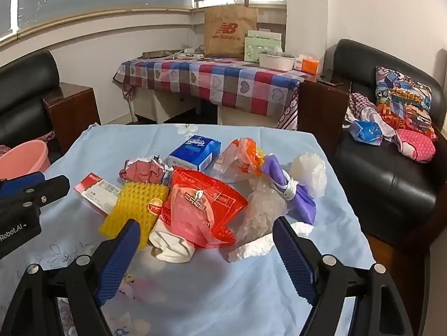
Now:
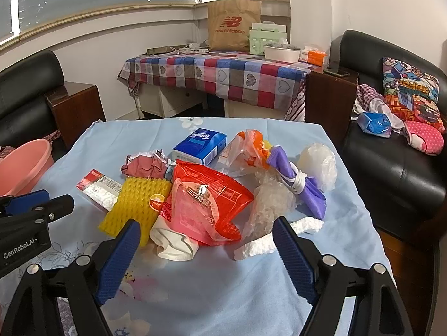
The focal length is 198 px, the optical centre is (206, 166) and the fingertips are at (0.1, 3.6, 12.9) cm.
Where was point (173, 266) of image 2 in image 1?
[171, 267]
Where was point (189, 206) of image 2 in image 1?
[187, 210]
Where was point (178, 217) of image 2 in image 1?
[177, 221]
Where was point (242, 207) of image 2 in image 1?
[236, 212]
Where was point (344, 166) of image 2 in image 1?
[334, 173]
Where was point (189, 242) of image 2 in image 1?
[186, 244]
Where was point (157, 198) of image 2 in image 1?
[156, 202]
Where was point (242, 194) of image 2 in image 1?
[236, 200]
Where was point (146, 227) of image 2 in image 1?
[146, 230]
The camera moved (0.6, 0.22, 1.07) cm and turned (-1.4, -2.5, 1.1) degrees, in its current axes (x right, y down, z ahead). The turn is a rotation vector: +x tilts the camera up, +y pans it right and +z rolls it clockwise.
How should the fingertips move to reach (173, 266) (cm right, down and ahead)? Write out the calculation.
In image 1: (171, 267)
Lens distortion: too large to triangulate
Estimated depth ≈ 17.6 cm
Right of the camera ≈ -3.3 cm
Down from the camera ≈ 9.8 cm
Offset = (right, down, depth) - fingertips = (-3.3, 9.8, 17.6) - (0.1, 3.6, 12.9) = (-3.4, 6.2, 4.7) cm
Between the fingers? no
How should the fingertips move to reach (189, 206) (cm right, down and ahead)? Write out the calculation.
In image 1: (187, 210)
Lens distortion: small
With the camera's turn undone = (187, 210) rotated by (1.4, 2.5, -1.1) degrees = (197, 205)
Disparity in x = 197 - 189 = 8 px, too small to triangulate
Estimated depth ≈ 17.3 cm
Right of the camera = (x - centre x) × depth / focal length = (189 - 206) × 17.3 / 198 = -1.5 cm
Down from the camera = (y - centre y) × depth / focal length = (206 - 166) × 17.3 / 198 = 3.5 cm
Offset = (right, down, depth) - fingertips = (-1.5, 3.5, 17.3) - (0.1, 3.6, 12.9) = (-1.6, -0.1, 4.4) cm
Between the fingers? no
